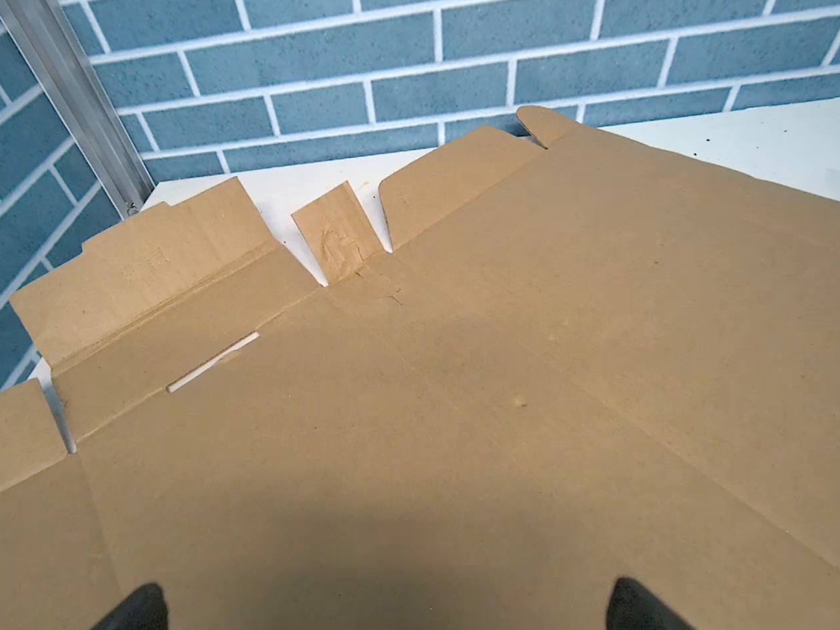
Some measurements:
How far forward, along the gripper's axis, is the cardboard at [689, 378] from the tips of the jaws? 11.6 cm
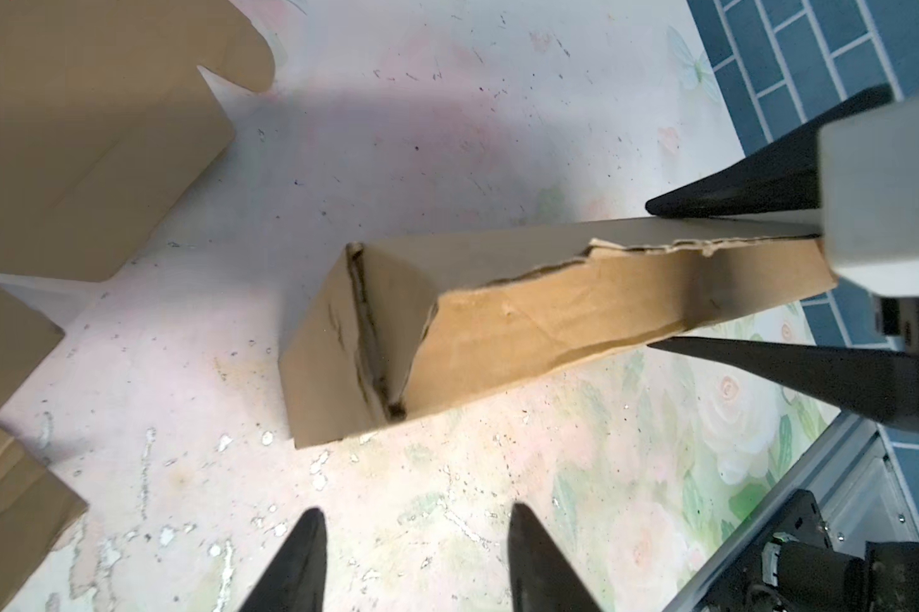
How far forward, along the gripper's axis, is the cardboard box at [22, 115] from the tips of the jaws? 18.5 cm
